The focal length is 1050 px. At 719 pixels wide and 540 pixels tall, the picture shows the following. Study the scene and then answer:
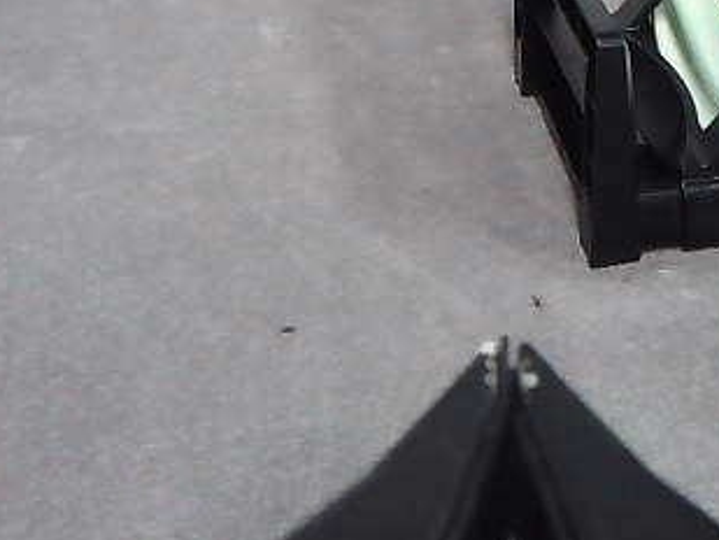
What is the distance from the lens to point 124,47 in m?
0.455

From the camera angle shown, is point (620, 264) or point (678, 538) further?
point (620, 264)

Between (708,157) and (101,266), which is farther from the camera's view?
(101,266)

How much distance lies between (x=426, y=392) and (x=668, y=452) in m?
0.065

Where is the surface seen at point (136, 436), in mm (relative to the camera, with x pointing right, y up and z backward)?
(-56, -42, -288)

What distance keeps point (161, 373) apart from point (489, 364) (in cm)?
19.2

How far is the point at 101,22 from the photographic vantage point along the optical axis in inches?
18.78

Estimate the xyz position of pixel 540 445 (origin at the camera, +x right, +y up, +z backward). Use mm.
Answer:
(17, -17, -102)

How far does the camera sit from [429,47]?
436mm

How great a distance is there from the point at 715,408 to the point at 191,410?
0.137 metres

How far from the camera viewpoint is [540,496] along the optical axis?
97 mm

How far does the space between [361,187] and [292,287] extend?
5.3cm

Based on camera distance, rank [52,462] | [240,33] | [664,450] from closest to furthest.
[664,450] < [52,462] < [240,33]

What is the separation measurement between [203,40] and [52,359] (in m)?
0.188

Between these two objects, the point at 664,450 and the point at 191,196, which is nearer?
the point at 664,450

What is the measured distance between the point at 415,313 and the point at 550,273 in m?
0.043

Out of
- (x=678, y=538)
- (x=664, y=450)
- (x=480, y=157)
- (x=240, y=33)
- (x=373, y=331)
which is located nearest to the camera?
(x=678, y=538)

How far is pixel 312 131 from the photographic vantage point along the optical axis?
0.393 m

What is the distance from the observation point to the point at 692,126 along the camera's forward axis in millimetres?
335

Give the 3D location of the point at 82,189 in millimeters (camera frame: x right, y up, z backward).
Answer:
(-93, 28, -376)

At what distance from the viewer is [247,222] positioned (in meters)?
0.353

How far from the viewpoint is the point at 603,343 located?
0.961 ft

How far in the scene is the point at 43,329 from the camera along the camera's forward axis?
0.324 metres
